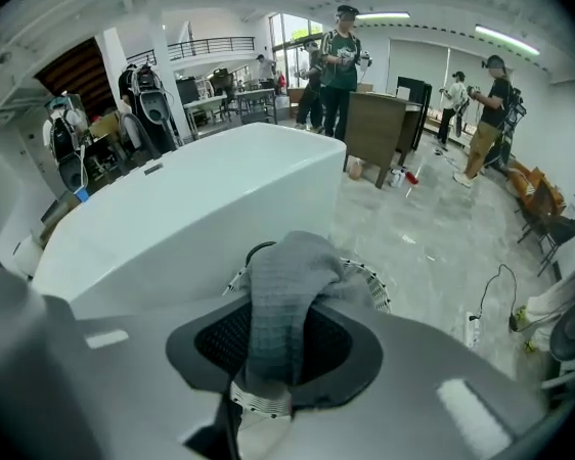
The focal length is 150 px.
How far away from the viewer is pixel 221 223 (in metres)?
0.341

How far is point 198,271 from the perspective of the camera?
373 millimetres

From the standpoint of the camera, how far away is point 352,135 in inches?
44.27

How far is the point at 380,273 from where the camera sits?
0.809m

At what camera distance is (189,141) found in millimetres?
2070

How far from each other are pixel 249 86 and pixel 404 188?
149.53 inches

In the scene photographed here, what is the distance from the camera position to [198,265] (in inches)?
14.22

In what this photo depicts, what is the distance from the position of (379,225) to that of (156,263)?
1215 mm

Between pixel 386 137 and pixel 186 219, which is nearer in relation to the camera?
pixel 186 219

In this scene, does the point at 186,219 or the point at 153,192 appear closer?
the point at 186,219

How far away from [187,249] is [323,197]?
1.659ft

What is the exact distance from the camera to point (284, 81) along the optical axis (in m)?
5.058

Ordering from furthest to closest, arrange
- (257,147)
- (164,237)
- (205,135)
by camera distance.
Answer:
(205,135), (257,147), (164,237)

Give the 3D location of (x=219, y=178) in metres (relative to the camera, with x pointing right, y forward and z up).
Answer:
(-0.422, 0.870, 0.318)

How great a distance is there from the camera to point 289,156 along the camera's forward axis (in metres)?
0.735

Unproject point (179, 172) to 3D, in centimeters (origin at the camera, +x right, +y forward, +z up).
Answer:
(-60.2, 70.8, 31.5)

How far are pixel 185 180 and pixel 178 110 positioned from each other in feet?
7.446
